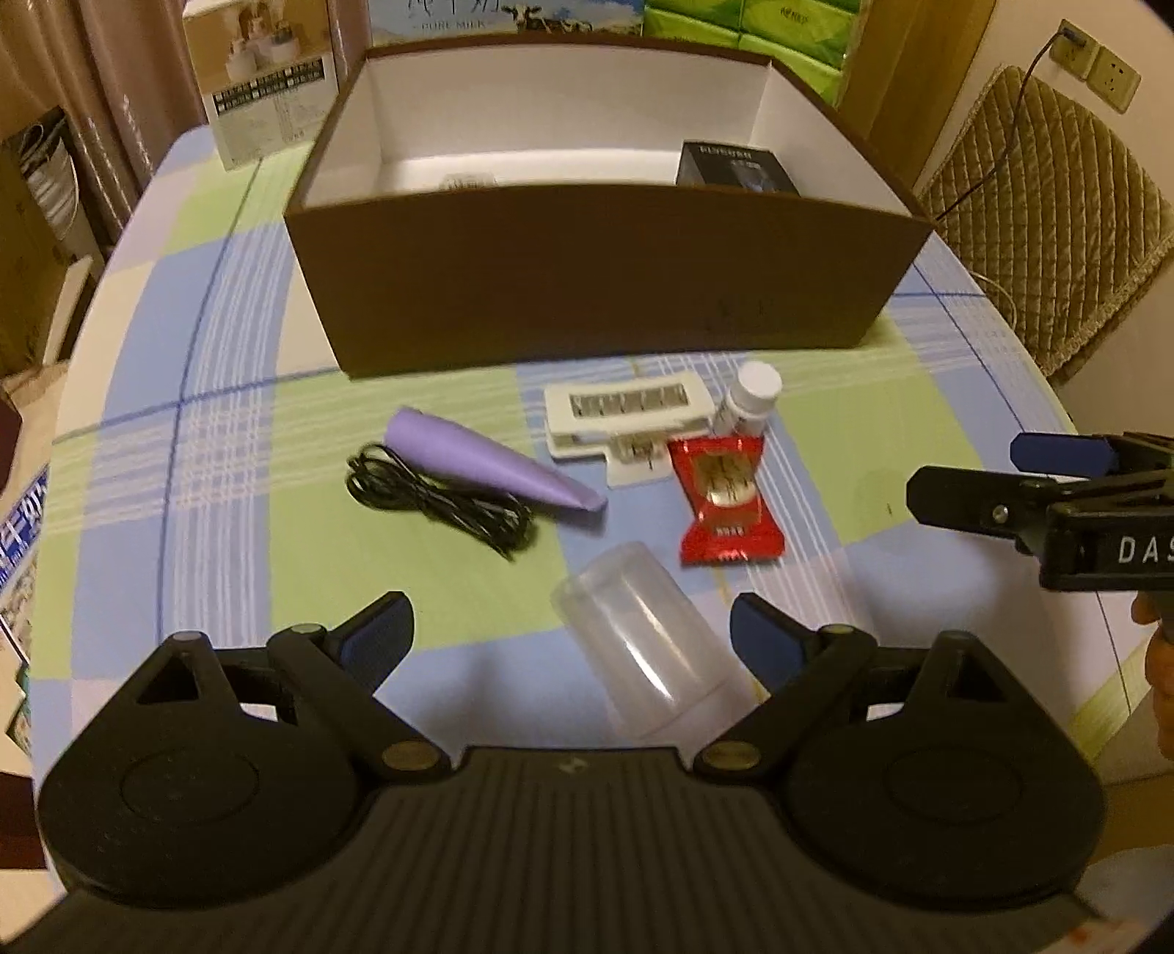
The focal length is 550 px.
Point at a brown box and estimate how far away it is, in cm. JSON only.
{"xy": [486, 203], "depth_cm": 21.2}
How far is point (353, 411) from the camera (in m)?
0.291
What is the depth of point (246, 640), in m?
0.222
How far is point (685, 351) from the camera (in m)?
0.328
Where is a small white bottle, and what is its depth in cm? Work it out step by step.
Position in the image: (748, 402)
Edges: (736, 433), (764, 362)
Size in pixels = √((764 − 736)² + (433 − 362)²) = 76 px
Actual size ≈ 3.9 cm
Distance = focal length × actual size ÷ size in pixels = 550 × 3.9 ÷ 76 = 28.2 cm
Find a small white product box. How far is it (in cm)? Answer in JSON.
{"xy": [263, 57], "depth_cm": 32.3}
